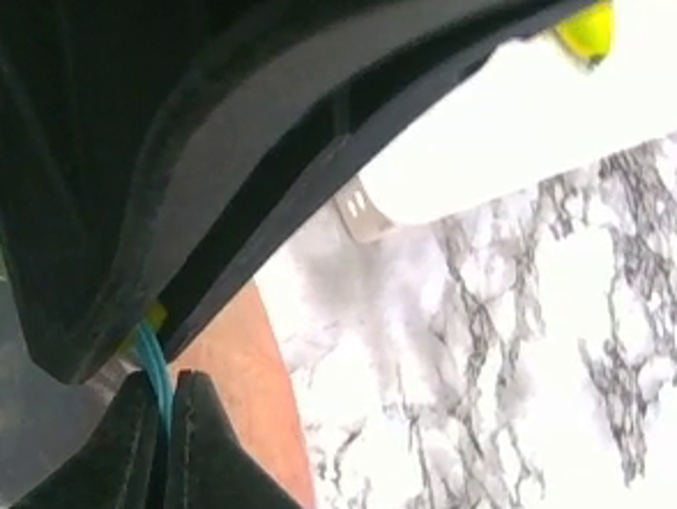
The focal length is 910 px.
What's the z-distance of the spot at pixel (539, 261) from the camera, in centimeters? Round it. 46 centimeters from the camera.
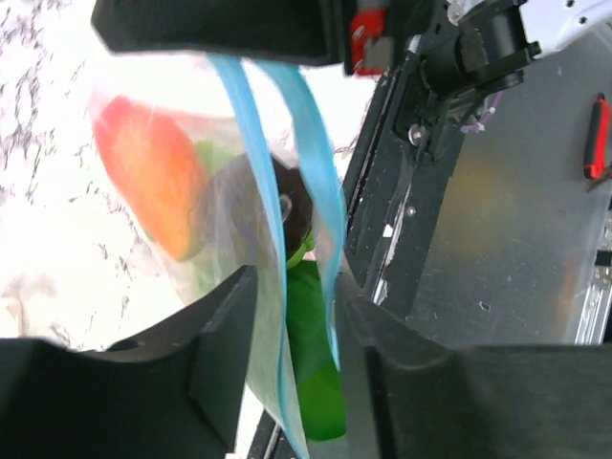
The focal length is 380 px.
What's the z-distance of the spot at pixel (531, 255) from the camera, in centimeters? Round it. 59 centimeters from the camera.
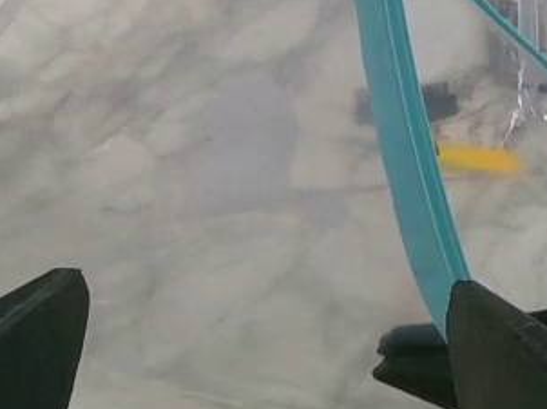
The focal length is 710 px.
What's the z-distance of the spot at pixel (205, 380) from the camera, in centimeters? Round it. 40 centimeters from the camera.
